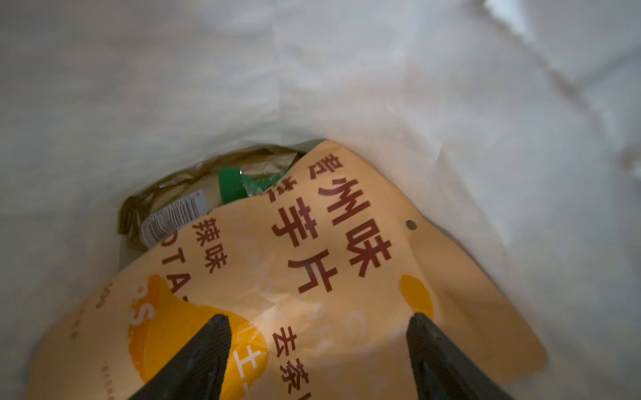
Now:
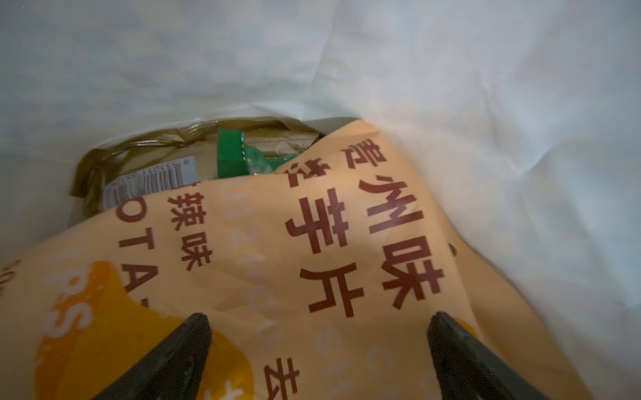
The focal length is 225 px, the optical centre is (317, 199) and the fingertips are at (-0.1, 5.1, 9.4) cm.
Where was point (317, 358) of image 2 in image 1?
[308, 325]
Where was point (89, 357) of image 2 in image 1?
[157, 337]
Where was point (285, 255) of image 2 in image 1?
[276, 250]
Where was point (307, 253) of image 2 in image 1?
[290, 247]
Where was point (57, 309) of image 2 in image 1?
[133, 308]
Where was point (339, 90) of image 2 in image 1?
[301, 122]
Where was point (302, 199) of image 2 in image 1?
[280, 209]
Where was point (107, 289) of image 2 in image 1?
[160, 292]
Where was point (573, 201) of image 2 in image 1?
[462, 181]
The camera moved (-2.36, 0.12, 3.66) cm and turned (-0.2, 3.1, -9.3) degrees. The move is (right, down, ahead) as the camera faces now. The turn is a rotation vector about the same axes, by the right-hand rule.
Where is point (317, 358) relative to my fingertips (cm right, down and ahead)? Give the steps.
Match in image 1: (308, 325)
Lens distortion: small
Without the rotation = (308, 325) rotated by (0.2, -3.1, 9.3) degrees = (276, 321)
Shift in x = 276 - 317 = -41 px
Pixels from centre = 276 - 317 = -41 px
Depth = (focal length * move right - pixels from centre * move ahead) / shift = (225 * (-2.36) - (-41) * 3.66) / (-41) = (-531 - (-150.06)) / (-41) = -380.94 / (-41) = 9.3 cm
Right of the camera ~ 0.0 cm
Down from the camera ~ 6.2 cm
From the fingertips = (right, down, depth) - fingertips = (0.0, 6.2, 9.3) - (-0.1, 5.1, 9.4) = (0.1, 1.1, -0.1) cm
Is that point where the fingertips would close? yes
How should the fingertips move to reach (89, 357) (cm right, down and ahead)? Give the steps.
Match in image 1: (157, 337)
Lens distortion: small
Without the rotation = (157, 337) rotated by (0.2, -3.1, 9.3) degrees = (117, 312)
Shift in y = 312 - 357 = -45 px
Pixels from centre = 312 - 199 = 113 px
Depth = (focal length * move down - pixels from centre * move ahead) / shift = (225 * 0.12 - 113 * 3.66) / (-45) = (27 - 413.58) / (-45) = -386.58 / (-45) = 8.6 cm
Right of the camera ~ -8.8 cm
Down from the camera ~ 5.7 cm
From the fingertips = (right, down, depth) - fingertips = (-8.8, 5.7, 8.6) - (-0.1, 5.1, 9.4) = (-8.7, 0.6, -0.8) cm
Is that point where the fingertips would close? no
